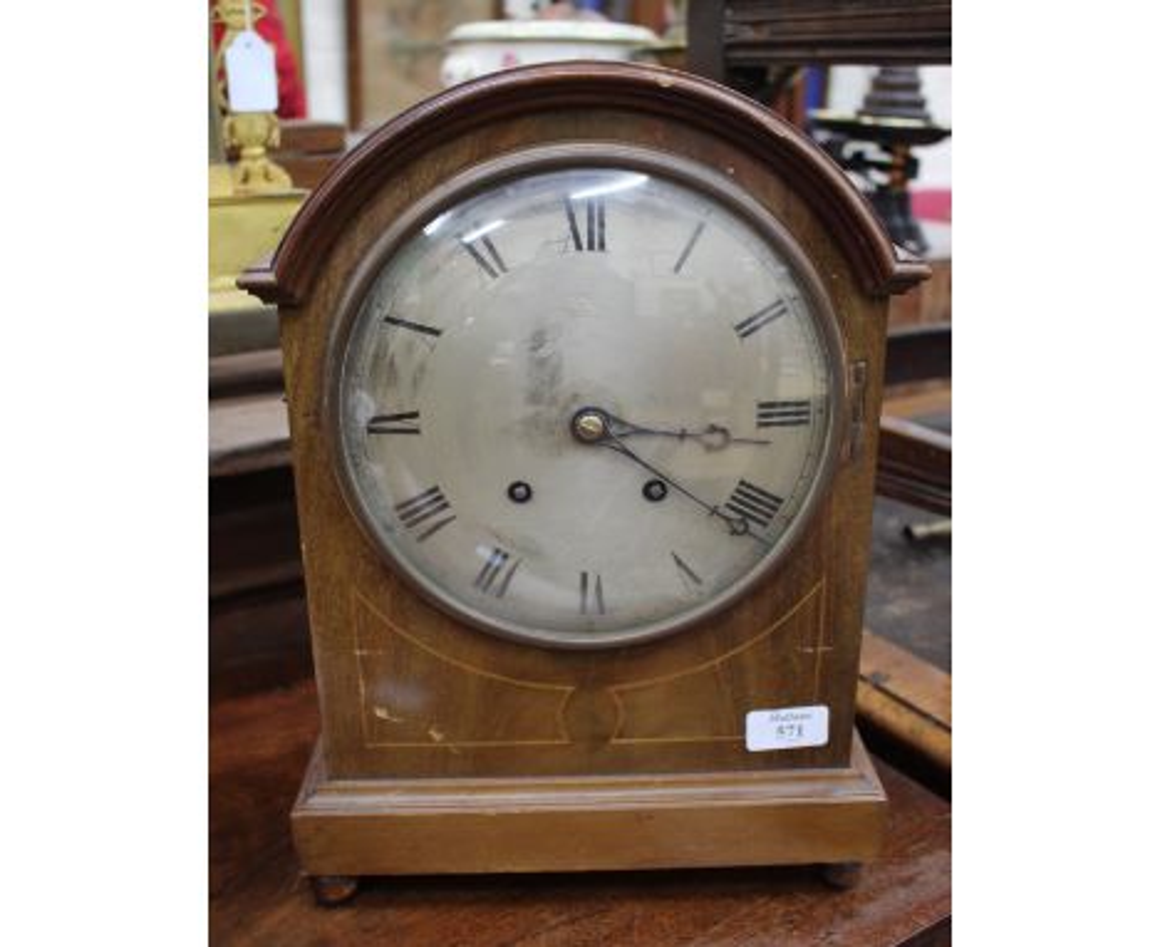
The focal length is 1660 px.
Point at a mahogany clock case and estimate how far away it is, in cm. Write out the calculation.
Pixel: (623, 702)
Opposite edges: (578, 866), (586, 63)
Size in pixels = √((586 − 578)² + (866 − 63)²) = 803 px
Real size ≈ 35.5 cm
Depth = focal length × real size ÷ size in pixels = 1660 × 35.5 ÷ 803 = 73.4 cm
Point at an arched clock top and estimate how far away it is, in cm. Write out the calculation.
Pixel: (576, 97)
Opposite edges: (323, 182), (829, 157)
Size in pixels = √((829 − 323)² + (182 − 157)²) = 507 px
Real size ≈ 20.2 cm
Depth = focal length × real size ÷ size in pixels = 1660 × 20.2 ÷ 507 = 66.1 cm
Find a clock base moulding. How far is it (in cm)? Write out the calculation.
Pixel: (586, 821)
Opposite edges: (293, 831), (883, 811)
Size in pixels = √((883 − 293)² + (831 − 811)²) = 590 px
Real size ≈ 26.5 cm
Depth = focal length × real size ÷ size in pixels = 1660 × 26.5 ÷ 590 = 74.6 cm
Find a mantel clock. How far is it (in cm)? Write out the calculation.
Pixel: (586, 479)
Opposite edges: (578, 866), (593, 70)
Size in pixels = √((593 − 578)² + (866 − 70)²) = 796 px
Real size ≈ 33.8 cm
Depth = focal length × real size ÷ size in pixels = 1660 × 33.8 ÷ 796 = 70.5 cm
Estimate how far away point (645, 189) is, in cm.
67.6
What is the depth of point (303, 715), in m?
0.935
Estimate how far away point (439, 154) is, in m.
0.671
